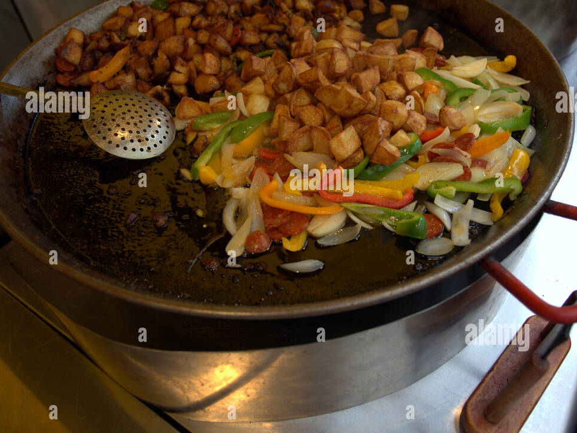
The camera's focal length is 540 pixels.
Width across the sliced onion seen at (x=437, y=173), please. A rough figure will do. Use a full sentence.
The width of the sliced onion seen at (x=437, y=173) is 2 centimeters.
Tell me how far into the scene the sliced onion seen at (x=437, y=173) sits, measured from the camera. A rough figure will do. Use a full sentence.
By my estimate, the sliced onion seen at (x=437, y=173) is 65 centimeters from the camera.
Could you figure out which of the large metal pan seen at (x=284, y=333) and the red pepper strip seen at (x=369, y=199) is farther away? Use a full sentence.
In this photo, of the large metal pan seen at (x=284, y=333) and the red pepper strip seen at (x=369, y=199), the more distant one is the red pepper strip.
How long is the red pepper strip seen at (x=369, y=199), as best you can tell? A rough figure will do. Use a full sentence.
Measured end to end, the red pepper strip seen at (x=369, y=199) is approximately 11 centimeters.
